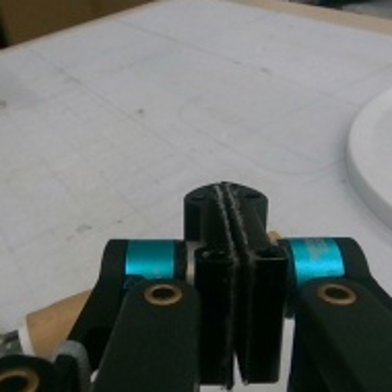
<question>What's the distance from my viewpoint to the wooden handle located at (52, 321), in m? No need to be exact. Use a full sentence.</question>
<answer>The z-distance from the camera to the wooden handle located at (52, 321) is 0.18 m.</answer>
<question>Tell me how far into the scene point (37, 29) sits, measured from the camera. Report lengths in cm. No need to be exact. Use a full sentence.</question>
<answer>Point (37, 29) lies at roughly 176 cm from the camera.</answer>
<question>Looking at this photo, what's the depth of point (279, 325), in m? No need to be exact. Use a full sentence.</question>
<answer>Seen from the camera, point (279, 325) lies at a depth of 0.07 m.</answer>
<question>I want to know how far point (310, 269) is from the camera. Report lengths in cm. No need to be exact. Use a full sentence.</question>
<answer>Point (310, 269) lies at roughly 8 cm from the camera.</answer>
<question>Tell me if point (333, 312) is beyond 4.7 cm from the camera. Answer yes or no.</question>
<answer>Yes</answer>
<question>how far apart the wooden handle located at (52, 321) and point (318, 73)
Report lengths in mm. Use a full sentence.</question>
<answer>distance from the wooden handle located at (52, 321) to point (318, 73) is roughly 304 mm</answer>
